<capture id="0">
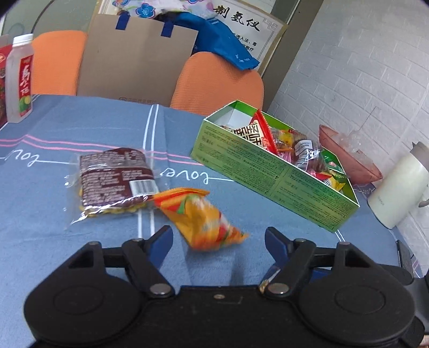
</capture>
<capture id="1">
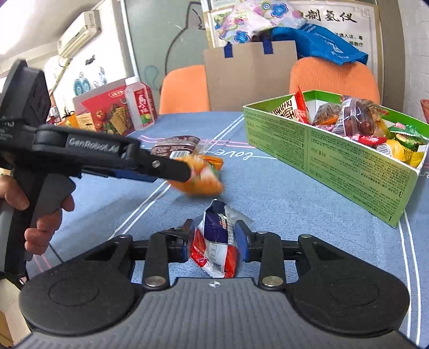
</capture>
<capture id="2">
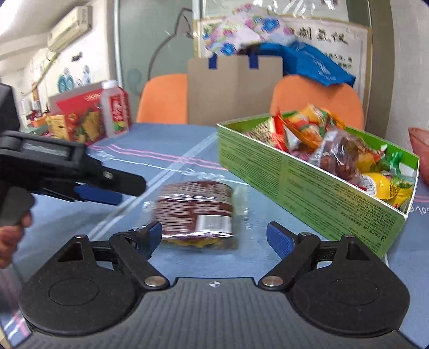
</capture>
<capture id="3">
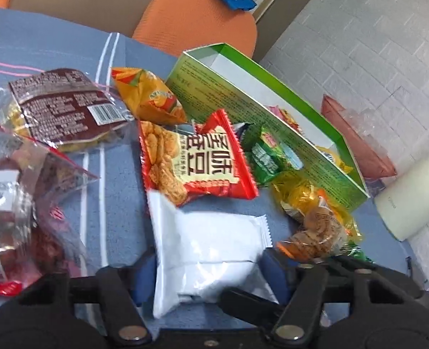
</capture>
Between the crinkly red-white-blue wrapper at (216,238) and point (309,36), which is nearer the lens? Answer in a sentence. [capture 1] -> Comparing how far point (309,36) and the crinkly red-white-blue wrapper at (216,238) are from the camera, the nearer is the crinkly red-white-blue wrapper at (216,238).
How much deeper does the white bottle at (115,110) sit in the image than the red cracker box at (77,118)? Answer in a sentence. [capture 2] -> Subtracting the depth of the red cracker box at (77,118) from that of the white bottle at (115,110) gives 0.064m.
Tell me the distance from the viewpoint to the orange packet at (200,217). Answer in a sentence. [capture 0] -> The range from the camera to the orange packet at (200,217) is 0.153m.
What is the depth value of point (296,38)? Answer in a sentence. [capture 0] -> The range from the camera to point (296,38) is 0.839m.
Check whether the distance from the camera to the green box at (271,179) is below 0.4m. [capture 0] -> Yep.
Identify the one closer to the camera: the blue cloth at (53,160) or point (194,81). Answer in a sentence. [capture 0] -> Comparing the blue cloth at (53,160) and point (194,81), the smaller distance from the camera belongs to the blue cloth at (53,160).
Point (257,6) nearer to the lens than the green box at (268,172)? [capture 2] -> Nope.
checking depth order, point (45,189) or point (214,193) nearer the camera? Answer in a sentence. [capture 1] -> Of point (45,189) and point (214,193), the lower depth value goes to point (45,189).
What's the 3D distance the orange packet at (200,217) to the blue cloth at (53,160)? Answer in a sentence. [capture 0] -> The blue cloth at (53,160) lies at a distance from the orange packet at (200,217) of about 0.211m.
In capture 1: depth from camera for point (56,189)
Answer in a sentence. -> The estimated depth of point (56,189) from the camera is 0.126m.
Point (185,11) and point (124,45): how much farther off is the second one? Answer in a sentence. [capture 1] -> The depth gap between point (185,11) and the farther point (124,45) is 0.322m.
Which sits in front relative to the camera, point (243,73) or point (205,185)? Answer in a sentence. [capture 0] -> Of point (243,73) and point (205,185), the one in front from the camera's view is point (205,185).
